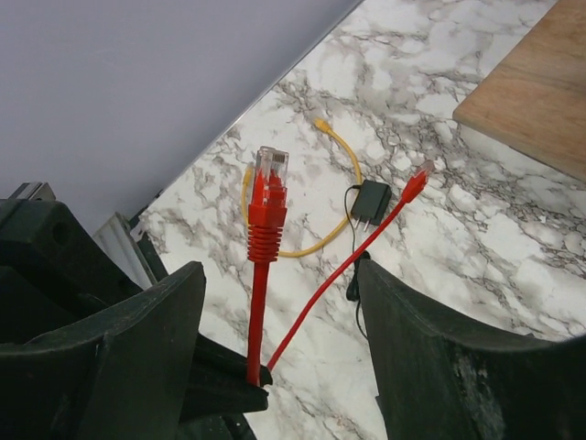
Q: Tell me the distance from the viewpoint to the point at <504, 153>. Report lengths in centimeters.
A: 42.4 cm
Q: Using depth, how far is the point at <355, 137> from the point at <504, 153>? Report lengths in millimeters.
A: 193 mm
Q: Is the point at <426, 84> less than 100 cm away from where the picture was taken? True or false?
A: true
